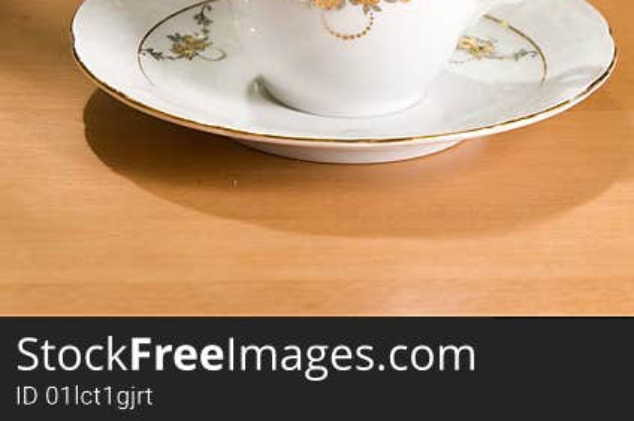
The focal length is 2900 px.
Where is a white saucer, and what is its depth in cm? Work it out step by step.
Position in the image: (222, 91)
Endpoints: (74, 51), (598, 82)
Size in the image = sqrt((598 - 74)^2 + (82 - 51)^2) = 525 px
Physical size: about 12.8 cm
Distance from the camera = focal length * physical size / size in the image = 2900 * 12.8 / 525 = 70.7 cm
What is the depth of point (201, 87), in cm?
69.6
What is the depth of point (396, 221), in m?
0.68
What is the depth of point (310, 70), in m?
0.69
